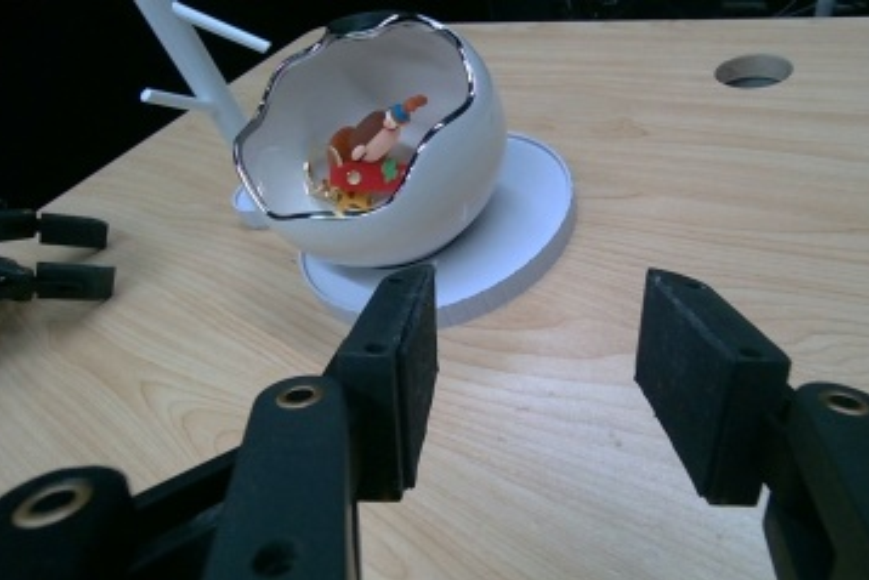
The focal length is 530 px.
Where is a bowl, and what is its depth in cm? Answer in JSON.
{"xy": [392, 69], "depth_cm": 29.0}
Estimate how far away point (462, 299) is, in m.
0.260
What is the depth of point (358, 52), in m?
0.287
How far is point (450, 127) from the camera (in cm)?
22.5
